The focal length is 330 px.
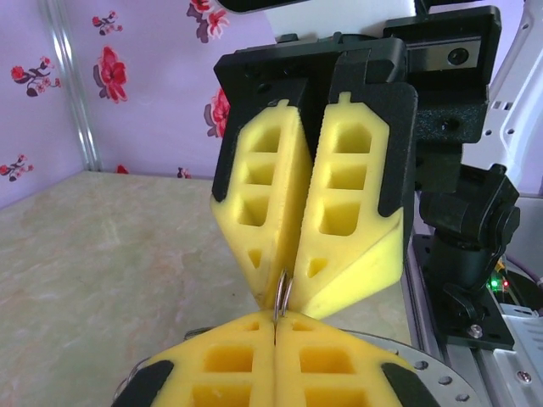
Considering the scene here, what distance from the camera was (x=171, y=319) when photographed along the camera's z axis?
36.5 centimetres

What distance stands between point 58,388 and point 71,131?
2.174 ft

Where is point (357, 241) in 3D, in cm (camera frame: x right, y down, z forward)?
(2.2, 1.0, 8.6)

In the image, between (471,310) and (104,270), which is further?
(104,270)

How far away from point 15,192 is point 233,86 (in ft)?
2.401

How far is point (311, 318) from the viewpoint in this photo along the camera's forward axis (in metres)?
0.085

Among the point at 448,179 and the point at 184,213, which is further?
the point at 184,213

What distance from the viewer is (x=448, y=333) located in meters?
0.328

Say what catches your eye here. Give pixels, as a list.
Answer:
- thin double-coil wire keyring (284,292)

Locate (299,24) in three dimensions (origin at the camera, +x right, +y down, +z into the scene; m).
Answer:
(0.011, -0.067, 0.123)

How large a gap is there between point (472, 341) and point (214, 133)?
0.611m

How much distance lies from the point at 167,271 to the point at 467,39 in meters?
0.418

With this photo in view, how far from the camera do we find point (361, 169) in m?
0.092

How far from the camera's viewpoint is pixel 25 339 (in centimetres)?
34.2

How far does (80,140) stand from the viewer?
2.661 feet

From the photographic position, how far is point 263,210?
0.344 ft

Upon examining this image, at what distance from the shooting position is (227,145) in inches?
4.43

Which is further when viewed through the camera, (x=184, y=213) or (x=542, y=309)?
(x=184, y=213)
